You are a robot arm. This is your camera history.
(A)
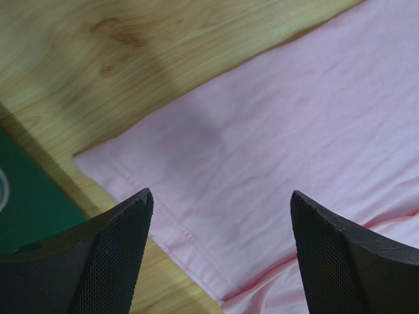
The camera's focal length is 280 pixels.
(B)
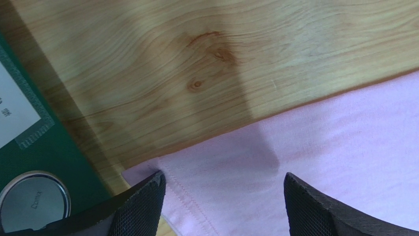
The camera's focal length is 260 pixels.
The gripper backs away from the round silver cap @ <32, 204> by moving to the right.
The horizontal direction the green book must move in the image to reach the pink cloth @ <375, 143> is right.
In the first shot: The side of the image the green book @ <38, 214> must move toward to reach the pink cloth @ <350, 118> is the right.
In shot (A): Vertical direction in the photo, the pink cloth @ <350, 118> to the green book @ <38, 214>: down.
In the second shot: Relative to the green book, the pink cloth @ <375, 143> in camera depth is farther.
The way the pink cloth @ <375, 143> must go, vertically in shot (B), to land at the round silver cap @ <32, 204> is down.
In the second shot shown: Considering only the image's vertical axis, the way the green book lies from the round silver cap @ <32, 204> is up.
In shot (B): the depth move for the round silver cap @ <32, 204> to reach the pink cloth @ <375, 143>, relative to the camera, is farther
